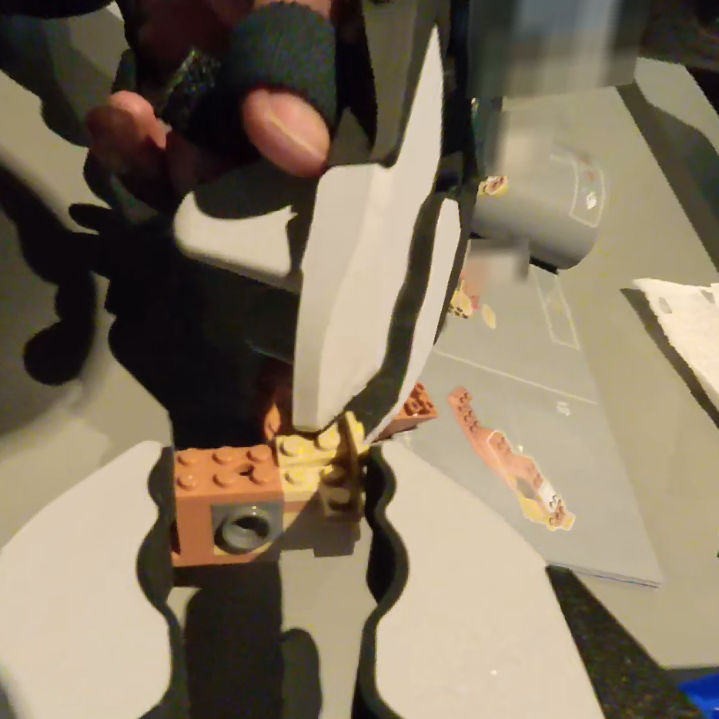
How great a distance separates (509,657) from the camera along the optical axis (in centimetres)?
7.5

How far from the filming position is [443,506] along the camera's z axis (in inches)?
4.18

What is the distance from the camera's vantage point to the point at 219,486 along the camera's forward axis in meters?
0.130

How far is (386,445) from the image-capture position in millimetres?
125

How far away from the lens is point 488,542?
0.320 feet

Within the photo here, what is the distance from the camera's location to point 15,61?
0.269 metres

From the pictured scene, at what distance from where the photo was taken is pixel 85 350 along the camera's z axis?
0.194m

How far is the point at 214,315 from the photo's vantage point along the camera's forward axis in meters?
0.234
